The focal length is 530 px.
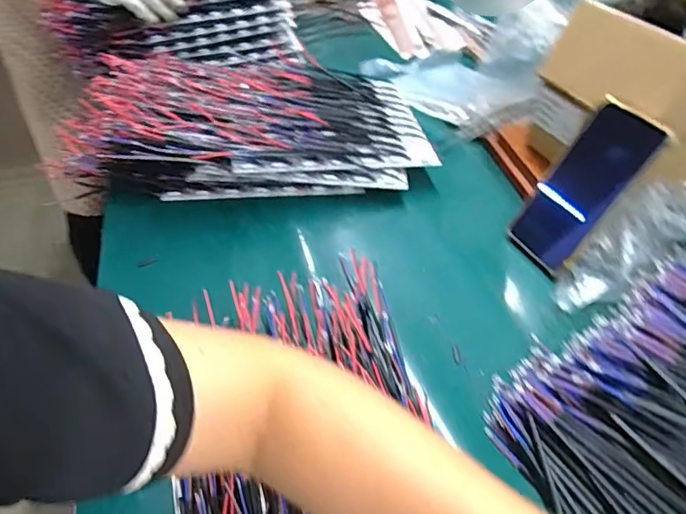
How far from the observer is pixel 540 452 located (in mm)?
408

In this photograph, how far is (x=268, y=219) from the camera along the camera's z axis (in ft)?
1.997

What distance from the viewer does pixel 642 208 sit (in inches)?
19.94

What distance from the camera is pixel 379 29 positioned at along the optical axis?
0.951 meters

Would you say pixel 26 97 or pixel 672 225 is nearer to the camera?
pixel 672 225

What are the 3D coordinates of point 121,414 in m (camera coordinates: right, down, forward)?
(-0.080, 0.057, 0.188)

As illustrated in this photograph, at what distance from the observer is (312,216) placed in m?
0.615

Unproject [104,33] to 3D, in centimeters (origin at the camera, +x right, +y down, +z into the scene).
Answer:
(-37.3, -34.9, 80.5)

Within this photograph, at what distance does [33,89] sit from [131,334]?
1008 millimetres

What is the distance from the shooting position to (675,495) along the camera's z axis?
1.193ft

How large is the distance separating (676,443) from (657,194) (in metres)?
0.230

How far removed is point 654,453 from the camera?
37.8 cm

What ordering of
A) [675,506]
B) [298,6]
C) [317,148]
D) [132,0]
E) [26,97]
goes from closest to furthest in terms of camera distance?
[675,506] < [317,148] < [132,0] < [298,6] < [26,97]

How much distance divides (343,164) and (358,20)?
0.429 m

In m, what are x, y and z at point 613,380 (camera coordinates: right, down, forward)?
(0.196, 0.090, 0.406)

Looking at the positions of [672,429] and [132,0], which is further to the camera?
[132,0]

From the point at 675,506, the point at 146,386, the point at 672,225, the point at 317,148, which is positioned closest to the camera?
the point at 146,386

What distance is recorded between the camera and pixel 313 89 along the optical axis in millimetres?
665

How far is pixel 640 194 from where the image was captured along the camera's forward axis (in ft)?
1.654

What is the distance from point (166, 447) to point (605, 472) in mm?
316

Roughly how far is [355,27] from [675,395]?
75.5 centimetres

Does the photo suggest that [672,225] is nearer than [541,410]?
No

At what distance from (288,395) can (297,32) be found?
77.4 cm
